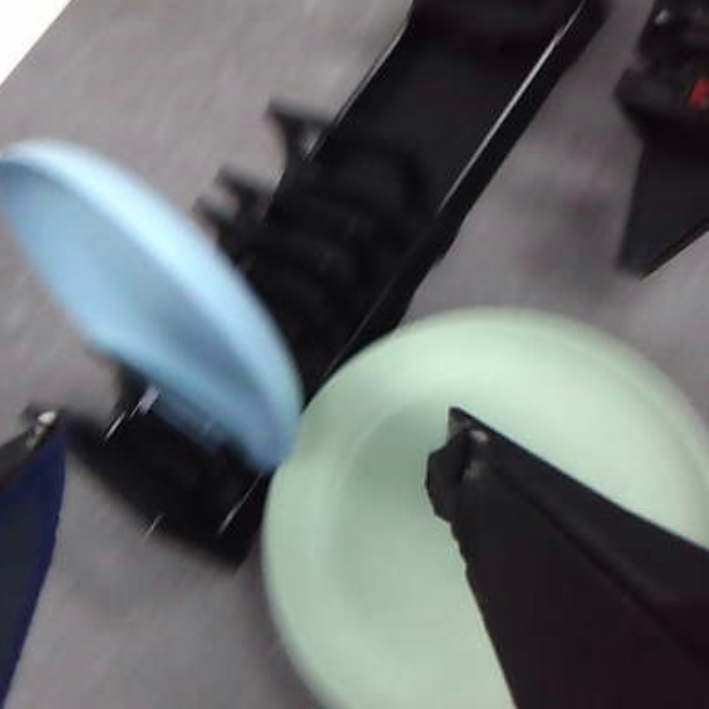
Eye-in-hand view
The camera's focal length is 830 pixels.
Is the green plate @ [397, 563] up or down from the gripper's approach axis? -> down
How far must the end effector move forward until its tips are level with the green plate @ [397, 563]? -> 21.4 cm
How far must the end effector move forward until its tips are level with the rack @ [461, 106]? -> 40.3 cm
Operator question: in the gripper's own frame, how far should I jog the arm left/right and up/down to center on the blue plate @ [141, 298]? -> 6.4 cm to the left, 10.6 cm down
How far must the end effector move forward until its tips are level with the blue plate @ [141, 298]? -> 31.6 cm
